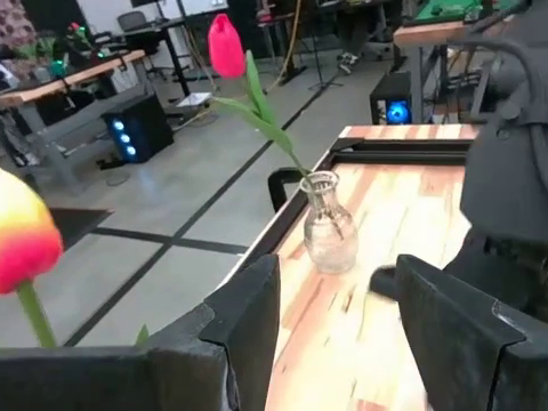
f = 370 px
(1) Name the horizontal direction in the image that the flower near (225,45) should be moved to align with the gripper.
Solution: Right
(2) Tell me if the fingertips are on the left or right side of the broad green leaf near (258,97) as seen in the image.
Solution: Right
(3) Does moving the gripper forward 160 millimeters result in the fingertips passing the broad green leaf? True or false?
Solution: False
